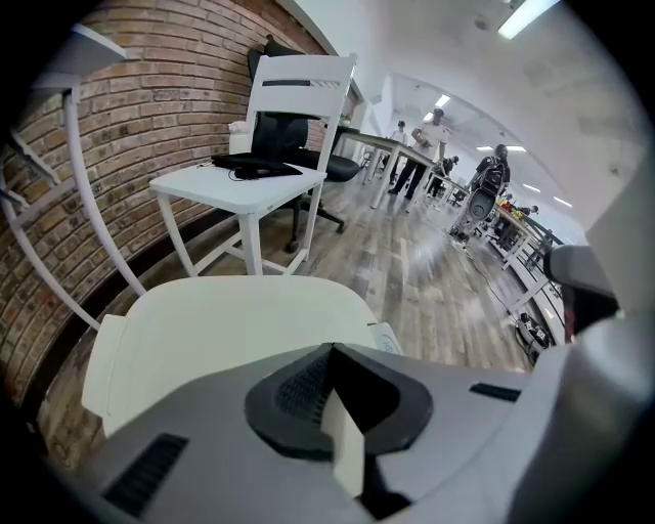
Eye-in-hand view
Give the depth of the spot at 383,287 relative to the camera. In cm, please. 76.8 centimetres.
Find a white chair and give the pixel. 244,187
From the camera's point of view, which is nearer: the spot at 471,253 or the spot at 253,187? The spot at 253,187.
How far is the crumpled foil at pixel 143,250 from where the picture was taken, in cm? Not in the image.
